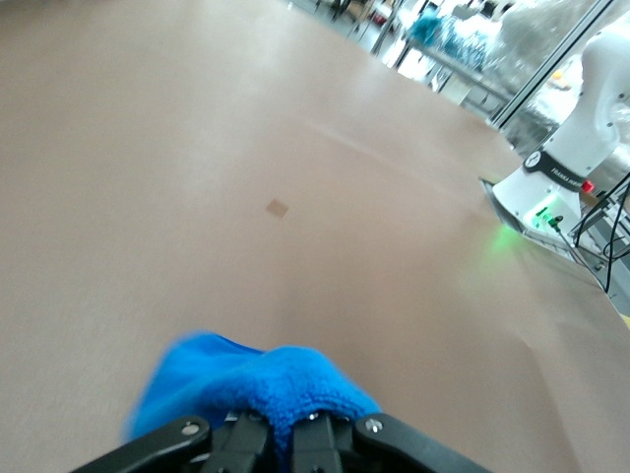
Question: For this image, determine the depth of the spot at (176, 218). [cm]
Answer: 40.9 cm

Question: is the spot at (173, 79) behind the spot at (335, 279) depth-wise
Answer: yep

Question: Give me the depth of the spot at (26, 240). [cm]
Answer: 31.6 cm

